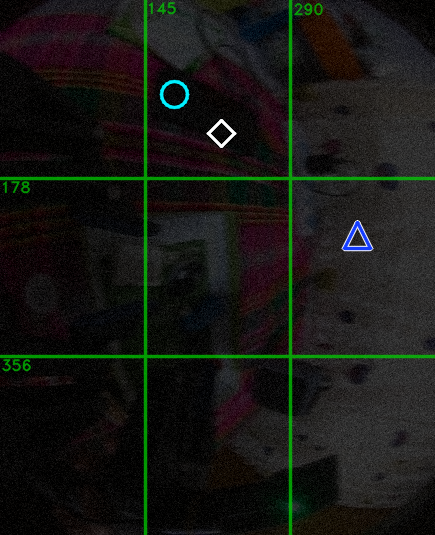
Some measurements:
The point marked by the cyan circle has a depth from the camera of 15.9 centimetres.
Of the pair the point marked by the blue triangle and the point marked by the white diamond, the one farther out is the point marked by the blue triangle.
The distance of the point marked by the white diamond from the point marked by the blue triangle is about 37.8 centimetres.
